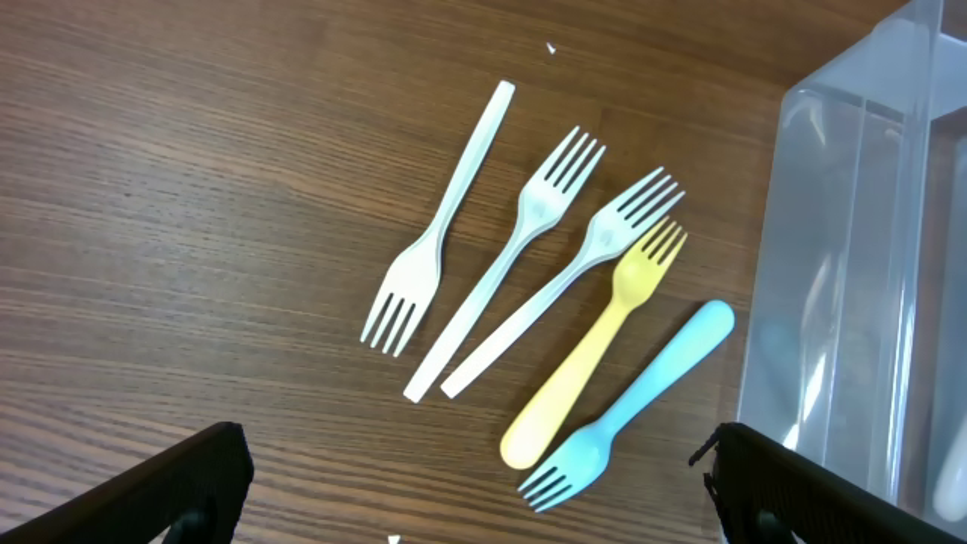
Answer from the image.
How far are the gripper fingertips from the pale blue utensil handle at (706, 330) (mm)? Roughly is fine. 221 mm
What is the current distance between the fingertips and the white fork at (552, 188) (mm)? Roughly is fine. 201 mm
I'm trying to aim at the blue fork at (576, 463) — tell me the sideways and up/down shift. [mm] Roughly is fine. right: 48 mm, down: 124 mm
